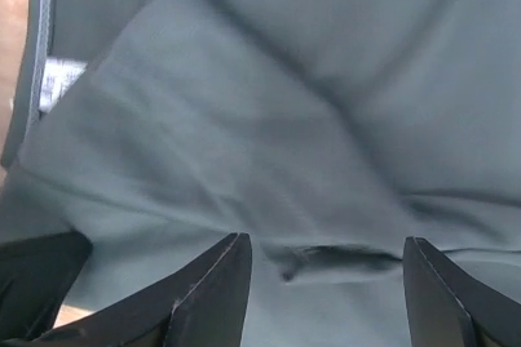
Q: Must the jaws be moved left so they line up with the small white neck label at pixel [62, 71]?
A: Yes.
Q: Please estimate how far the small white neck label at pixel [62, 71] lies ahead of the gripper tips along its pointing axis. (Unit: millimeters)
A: 91 millimeters.
